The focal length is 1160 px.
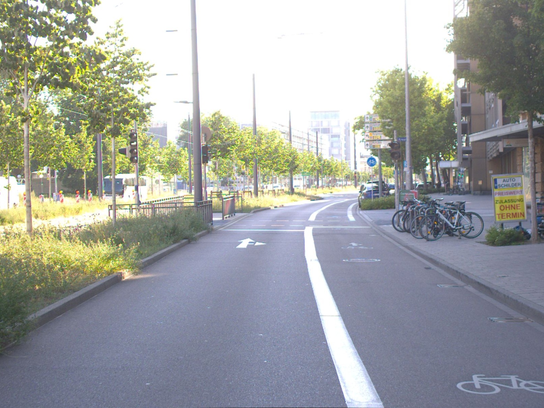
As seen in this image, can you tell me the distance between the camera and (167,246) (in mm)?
25226

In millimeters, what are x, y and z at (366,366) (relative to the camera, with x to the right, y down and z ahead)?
(819, 1403, 10143)

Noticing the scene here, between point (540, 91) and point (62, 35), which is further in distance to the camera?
point (540, 91)

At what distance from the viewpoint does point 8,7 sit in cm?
1908

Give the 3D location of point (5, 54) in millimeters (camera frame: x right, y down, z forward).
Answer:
(-4243, -2365, 18587)

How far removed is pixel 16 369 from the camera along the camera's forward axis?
9.61m

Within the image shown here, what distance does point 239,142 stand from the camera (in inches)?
2425

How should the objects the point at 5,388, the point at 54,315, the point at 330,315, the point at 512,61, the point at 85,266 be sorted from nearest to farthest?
the point at 5,388 → the point at 54,315 → the point at 330,315 → the point at 85,266 → the point at 512,61

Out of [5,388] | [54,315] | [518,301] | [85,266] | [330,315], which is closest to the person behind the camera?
[5,388]

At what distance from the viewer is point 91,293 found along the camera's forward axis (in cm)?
1522

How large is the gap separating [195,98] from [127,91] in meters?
13.7

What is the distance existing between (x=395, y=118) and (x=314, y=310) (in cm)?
6002

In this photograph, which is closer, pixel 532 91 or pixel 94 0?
pixel 94 0

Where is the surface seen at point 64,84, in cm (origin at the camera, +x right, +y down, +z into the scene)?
(-345, -197, 1942)

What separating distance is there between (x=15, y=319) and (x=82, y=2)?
9.87 m

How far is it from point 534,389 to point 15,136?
55439mm

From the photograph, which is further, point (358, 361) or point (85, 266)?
point (85, 266)

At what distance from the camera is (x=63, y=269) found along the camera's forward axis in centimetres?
1609

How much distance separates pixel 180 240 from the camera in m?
27.7

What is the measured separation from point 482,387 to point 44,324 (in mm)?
4159

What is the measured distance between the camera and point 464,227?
3034cm

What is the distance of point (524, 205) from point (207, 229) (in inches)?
383

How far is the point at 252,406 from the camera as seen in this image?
823 centimetres
